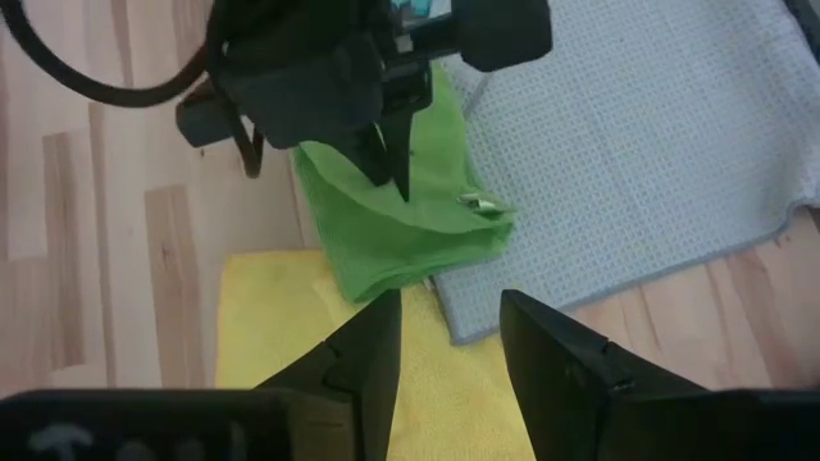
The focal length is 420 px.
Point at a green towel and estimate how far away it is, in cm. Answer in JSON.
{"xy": [393, 241], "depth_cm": 32.0}
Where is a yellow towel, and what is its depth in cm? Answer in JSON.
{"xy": [283, 306], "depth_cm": 34.3}
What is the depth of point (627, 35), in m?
0.40
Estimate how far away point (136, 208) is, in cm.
36.5
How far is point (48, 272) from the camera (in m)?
0.35
